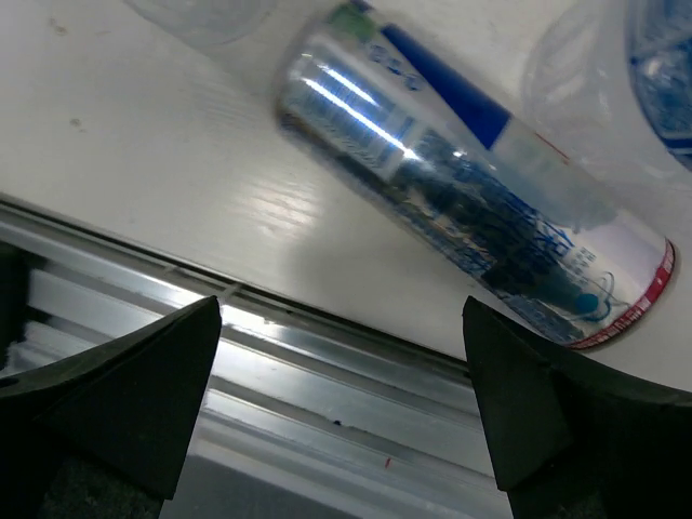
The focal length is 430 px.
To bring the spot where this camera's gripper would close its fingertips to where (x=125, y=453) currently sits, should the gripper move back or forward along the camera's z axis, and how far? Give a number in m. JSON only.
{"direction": "back", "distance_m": 0.060}

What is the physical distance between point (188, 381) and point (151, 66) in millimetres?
139

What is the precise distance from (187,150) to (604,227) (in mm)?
169

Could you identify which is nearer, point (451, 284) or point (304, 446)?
point (451, 284)

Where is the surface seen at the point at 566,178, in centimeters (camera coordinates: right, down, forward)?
(7.1, -2.6, 14.1)

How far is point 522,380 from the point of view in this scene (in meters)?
0.096

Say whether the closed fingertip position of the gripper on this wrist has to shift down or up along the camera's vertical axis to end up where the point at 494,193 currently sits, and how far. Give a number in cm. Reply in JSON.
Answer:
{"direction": "up", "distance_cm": 3.9}

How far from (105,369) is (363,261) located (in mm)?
118

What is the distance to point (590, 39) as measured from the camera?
0.504 feet

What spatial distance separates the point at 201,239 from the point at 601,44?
0.593ft

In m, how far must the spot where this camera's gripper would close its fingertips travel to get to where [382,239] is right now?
0.046

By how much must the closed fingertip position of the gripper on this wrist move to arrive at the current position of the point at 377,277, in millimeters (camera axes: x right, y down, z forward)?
(15, -10, 38)

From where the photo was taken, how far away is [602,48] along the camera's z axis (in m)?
0.154

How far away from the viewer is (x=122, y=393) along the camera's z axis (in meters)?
0.088

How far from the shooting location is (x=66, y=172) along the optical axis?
20.1cm

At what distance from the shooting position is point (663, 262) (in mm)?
140

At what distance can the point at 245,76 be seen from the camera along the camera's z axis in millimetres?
177

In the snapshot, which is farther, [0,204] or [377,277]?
[0,204]

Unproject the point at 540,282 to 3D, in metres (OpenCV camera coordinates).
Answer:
(0.063, 0.009, 0.144)

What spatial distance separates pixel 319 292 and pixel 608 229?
116 mm

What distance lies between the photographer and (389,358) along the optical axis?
0.638 ft

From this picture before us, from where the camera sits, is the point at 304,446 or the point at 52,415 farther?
the point at 304,446

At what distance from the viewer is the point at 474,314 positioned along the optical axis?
13.6cm

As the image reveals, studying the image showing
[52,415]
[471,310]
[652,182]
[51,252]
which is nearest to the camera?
[52,415]

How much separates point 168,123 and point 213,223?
0.048 m

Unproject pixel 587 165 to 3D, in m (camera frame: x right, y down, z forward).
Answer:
(0.090, -0.035, 0.163)

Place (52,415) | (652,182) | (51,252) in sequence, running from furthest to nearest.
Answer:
(51,252), (652,182), (52,415)
